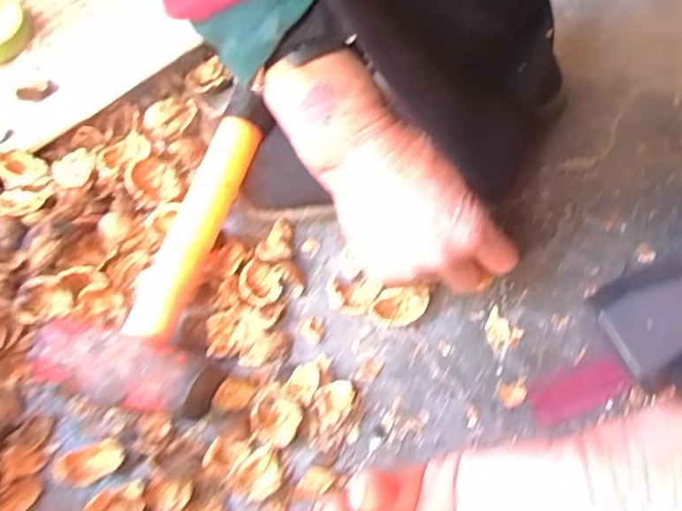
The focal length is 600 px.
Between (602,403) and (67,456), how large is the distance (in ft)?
0.970

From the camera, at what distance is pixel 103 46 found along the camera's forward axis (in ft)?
1.563

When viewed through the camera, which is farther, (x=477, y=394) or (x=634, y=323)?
(x=477, y=394)

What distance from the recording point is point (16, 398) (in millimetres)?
391

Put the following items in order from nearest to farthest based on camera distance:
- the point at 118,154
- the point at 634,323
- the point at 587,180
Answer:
the point at 634,323
the point at 587,180
the point at 118,154

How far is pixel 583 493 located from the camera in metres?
0.175

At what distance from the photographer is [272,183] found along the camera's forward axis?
399 mm

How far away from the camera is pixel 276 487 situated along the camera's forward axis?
33.7 centimetres

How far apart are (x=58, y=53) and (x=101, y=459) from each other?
0.289 metres

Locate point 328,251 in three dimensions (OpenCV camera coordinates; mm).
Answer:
(-6, -3, 395)

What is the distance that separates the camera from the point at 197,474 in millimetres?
345

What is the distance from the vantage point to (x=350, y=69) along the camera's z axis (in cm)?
29.0

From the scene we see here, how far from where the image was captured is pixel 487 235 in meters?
0.308

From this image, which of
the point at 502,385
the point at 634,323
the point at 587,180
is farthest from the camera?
the point at 587,180

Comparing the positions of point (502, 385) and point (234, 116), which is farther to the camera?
point (234, 116)

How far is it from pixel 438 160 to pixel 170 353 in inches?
6.91

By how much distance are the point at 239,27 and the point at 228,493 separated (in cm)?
23.7

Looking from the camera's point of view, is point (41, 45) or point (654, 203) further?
point (41, 45)

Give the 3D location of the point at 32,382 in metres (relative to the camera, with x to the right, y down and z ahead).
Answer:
(-0.179, 0.075, 0.394)

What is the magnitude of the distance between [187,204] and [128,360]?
9.4 cm

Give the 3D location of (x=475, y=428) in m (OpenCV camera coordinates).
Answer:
(0.076, 0.097, 0.331)

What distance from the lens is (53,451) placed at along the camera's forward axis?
0.371 m

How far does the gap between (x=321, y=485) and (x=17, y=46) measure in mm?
379
